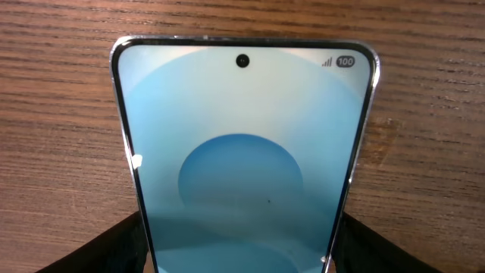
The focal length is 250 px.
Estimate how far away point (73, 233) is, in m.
0.112
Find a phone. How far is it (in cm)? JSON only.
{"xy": [243, 109], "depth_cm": 7.0}
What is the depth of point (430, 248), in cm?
9.9
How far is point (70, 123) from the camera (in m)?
0.090
